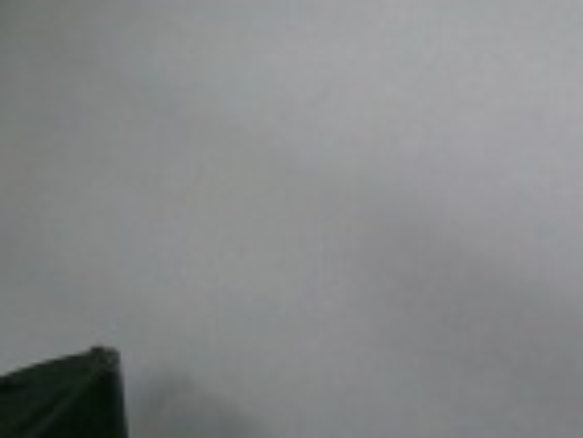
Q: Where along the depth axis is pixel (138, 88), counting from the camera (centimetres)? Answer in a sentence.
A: The distance from the camera to pixel (138, 88) is 14.6 cm.
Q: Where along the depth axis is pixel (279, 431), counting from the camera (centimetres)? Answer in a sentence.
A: The distance from the camera to pixel (279, 431) is 10.4 cm.
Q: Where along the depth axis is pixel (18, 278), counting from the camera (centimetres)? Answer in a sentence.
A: The distance from the camera to pixel (18, 278) is 13.0 cm.
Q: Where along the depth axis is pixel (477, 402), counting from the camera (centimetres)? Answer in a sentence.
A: The distance from the camera to pixel (477, 402) is 11.1 cm.
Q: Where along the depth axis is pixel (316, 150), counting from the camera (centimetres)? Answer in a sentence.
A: The distance from the camera to pixel (316, 150) is 13.5 cm.
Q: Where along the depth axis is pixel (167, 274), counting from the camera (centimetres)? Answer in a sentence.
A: The distance from the camera to pixel (167, 274) is 12.6 cm.
